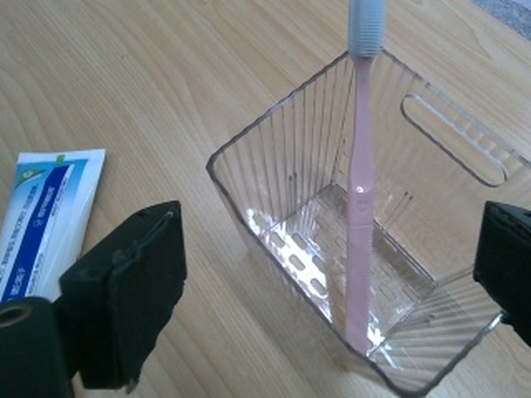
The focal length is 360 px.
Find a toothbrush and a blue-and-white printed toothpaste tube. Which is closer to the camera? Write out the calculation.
Toothbrush: pixel (365, 22), depth ~ 13.7 cm
Blue-and-white printed toothpaste tube: pixel (55, 183), depth ~ 23.2 cm
Depths: 13.7 < 23.2
Closer to the camera: toothbrush
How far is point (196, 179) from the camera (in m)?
0.254
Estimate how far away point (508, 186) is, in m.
0.141
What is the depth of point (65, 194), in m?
0.226
